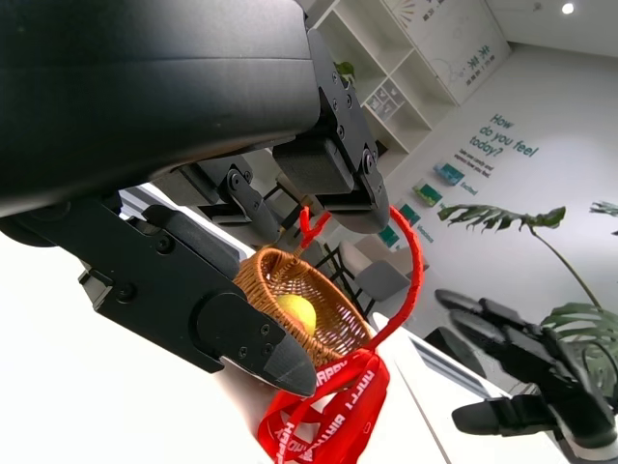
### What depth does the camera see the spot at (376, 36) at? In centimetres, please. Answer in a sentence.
The distance from the camera to the spot at (376, 36) is 370.2 cm.

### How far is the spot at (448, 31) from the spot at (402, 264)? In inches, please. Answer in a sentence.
A straight line from the spot at (448, 31) to the spot at (402, 264) would be 88.5 in long.

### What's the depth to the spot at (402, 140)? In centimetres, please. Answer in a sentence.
The spot at (402, 140) lies at roughly 423.8 cm from the camera.

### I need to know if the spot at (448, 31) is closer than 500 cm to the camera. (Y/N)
Y.

